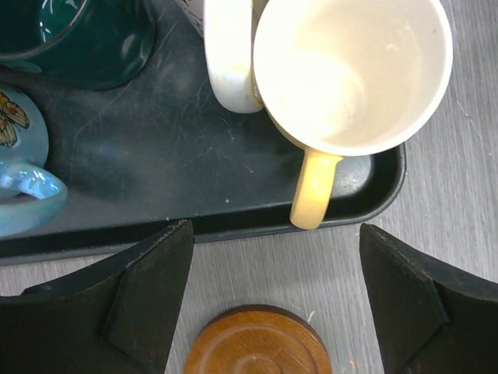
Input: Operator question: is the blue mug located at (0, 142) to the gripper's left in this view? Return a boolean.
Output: true
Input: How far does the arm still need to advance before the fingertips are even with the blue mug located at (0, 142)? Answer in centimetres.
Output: 6.1 cm
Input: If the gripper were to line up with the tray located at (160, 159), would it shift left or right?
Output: left
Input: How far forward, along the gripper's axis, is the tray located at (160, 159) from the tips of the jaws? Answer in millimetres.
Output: 89 mm
